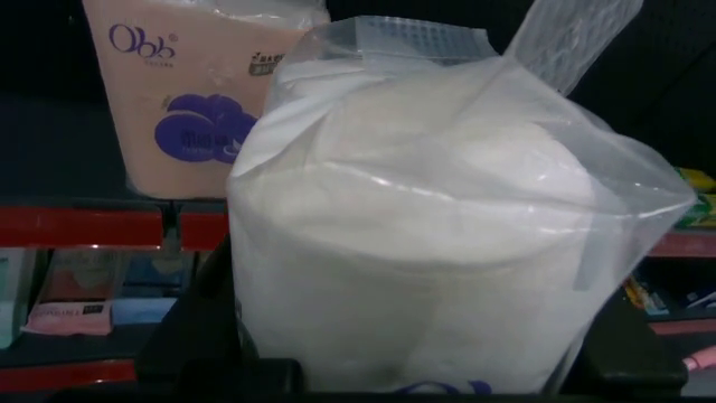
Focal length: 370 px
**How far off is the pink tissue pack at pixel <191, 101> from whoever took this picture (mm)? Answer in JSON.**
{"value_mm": 280}

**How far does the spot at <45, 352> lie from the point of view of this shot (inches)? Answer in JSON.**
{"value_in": 23}

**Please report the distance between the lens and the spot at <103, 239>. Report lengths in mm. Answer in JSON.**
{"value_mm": 341}

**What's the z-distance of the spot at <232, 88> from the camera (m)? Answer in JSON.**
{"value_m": 0.28}

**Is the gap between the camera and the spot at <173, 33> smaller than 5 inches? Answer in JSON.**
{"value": false}

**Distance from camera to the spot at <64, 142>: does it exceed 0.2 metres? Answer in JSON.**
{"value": true}

